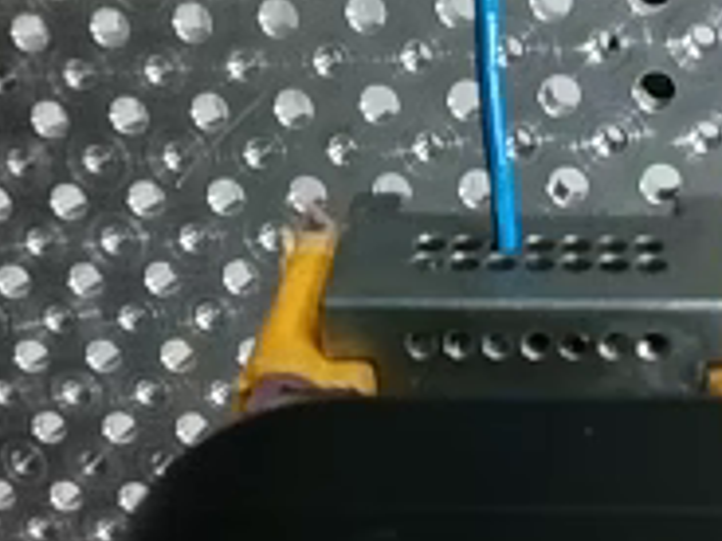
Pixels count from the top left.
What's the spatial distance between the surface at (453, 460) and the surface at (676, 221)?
5 centimetres.

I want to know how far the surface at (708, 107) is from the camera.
23 centimetres.

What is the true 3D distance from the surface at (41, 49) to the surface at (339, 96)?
7 centimetres.

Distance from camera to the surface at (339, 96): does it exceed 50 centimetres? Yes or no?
No.

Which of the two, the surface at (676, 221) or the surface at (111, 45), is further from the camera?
The surface at (111, 45).

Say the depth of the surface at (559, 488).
8 centimetres.

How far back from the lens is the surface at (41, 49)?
28 centimetres.

